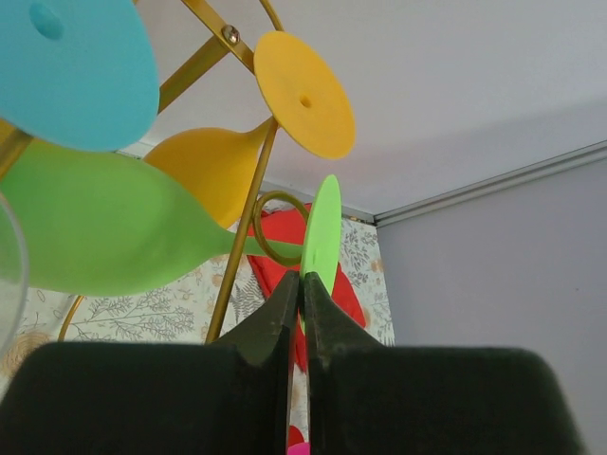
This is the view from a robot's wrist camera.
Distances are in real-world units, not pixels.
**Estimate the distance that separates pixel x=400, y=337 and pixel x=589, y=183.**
Around 53.2cm

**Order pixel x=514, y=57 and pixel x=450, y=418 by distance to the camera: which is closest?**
Pixel x=450, y=418

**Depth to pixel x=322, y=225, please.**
Around 16.5cm

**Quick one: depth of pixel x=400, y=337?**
Around 93.6cm

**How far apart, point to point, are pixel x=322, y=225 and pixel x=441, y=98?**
Around 41.7cm

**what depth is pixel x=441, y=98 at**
Around 49.7cm

